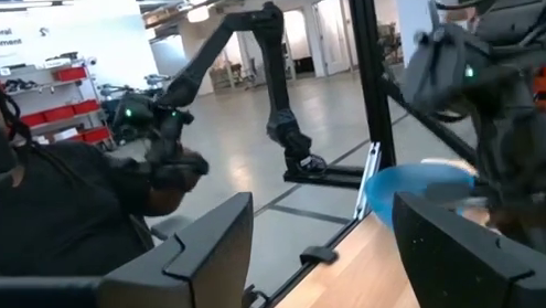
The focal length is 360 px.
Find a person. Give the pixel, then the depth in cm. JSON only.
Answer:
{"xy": [54, 209], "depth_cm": 62.4}

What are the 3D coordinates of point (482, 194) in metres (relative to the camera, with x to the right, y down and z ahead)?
(0.184, 0.036, 0.304)

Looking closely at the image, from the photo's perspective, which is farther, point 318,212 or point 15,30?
point 15,30

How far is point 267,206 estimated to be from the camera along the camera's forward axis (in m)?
2.83

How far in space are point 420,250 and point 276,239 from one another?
2296 millimetres

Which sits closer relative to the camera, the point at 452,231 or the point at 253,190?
the point at 452,231

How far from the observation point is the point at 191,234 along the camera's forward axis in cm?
7.7

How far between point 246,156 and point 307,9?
2.60 m

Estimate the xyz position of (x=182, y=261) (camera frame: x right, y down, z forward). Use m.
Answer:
(-0.016, 0.019, 0.065)

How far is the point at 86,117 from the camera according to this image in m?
4.39

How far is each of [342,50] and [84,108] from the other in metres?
3.65

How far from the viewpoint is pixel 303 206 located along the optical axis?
8.792 feet

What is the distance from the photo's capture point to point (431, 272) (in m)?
0.08

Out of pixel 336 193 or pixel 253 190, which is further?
pixel 253 190

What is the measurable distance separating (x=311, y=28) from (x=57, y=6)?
3.39 metres

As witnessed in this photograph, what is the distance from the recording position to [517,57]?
0.29 meters

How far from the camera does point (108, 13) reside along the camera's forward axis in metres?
4.75

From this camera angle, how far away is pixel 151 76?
511.9 cm
